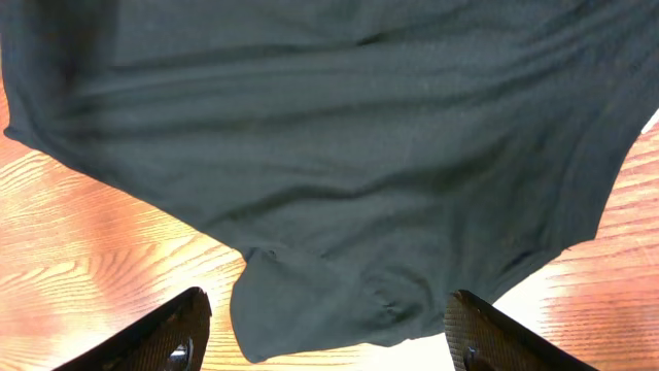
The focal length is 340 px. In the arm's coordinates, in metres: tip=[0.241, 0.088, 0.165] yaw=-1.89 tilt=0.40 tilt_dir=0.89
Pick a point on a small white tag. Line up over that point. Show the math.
Small white tag: at (653, 122)
Where the gripper would land: (414, 168)
Error right in the image ≈ 0.132 m
Error up in the image ≈ 0.041 m
Image right, in the arm's axes = (cos(yaw), sin(yaw)) = (cos(-1.89), sin(-1.89)) = (-0.314, -0.949)
Image up, in the arm's axes = (-sin(yaw), cos(yaw)) = (0.949, -0.314)
Move = error right * image right + error up * image up = 0.132 * (-0.314, -0.949) + 0.041 * (0.949, -0.314) = (-0.003, -0.138) m
Target = tip + move = (0.241, 0.088) + (-0.003, -0.138) = (0.238, -0.050) m
Length of the move = sqrt((-0.003)^2 + (-0.138)^2) = 0.138 m
Lined up to begin with (within 0.02 m)? 0.138 >= 0.02, so no
